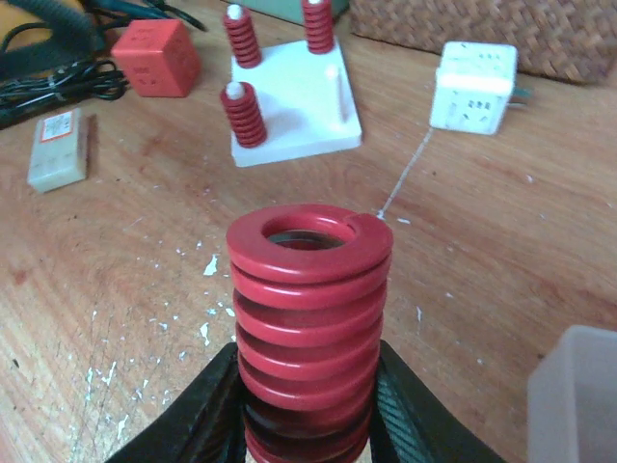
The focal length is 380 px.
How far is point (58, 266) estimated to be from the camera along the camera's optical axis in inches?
12.72

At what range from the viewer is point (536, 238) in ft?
0.910

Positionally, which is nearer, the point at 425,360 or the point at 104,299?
the point at 425,360

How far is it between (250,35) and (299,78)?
66 mm

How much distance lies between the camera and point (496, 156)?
0.321 m

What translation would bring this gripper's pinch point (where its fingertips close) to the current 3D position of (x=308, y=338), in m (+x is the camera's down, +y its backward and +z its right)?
(-0.015, 0.032, 0.000)

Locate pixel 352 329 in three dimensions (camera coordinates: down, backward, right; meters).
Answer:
(0.018, -0.067, 0.008)

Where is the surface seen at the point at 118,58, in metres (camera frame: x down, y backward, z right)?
(-0.178, -0.386, -0.195)

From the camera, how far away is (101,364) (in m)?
0.272

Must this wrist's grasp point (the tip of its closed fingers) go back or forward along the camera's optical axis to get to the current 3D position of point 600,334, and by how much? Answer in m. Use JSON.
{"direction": "forward", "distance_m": 0.076}

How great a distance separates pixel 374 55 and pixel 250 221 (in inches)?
15.78

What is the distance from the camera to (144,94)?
425 millimetres

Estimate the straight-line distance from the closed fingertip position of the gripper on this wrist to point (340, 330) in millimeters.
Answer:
34

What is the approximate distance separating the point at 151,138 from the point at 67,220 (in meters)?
0.116

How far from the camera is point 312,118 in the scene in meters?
0.354

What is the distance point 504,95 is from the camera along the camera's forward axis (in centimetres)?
29.1

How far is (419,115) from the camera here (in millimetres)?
357

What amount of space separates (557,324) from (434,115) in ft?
0.628

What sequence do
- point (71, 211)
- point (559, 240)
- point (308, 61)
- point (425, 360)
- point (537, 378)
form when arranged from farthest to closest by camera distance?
point (308, 61)
point (71, 211)
point (559, 240)
point (425, 360)
point (537, 378)

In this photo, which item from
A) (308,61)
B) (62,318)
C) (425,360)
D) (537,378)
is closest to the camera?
(537,378)

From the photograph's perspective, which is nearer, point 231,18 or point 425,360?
point 425,360

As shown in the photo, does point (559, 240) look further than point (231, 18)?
No

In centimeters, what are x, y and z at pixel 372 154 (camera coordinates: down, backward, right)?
(-6.8, -34.1, 6.1)

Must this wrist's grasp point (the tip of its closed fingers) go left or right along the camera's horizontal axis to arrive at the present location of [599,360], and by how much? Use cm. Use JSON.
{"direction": "right", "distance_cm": 14.1}

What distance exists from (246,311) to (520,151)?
0.330 metres

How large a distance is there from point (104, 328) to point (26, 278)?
100mm

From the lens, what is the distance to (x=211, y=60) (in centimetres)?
45.1
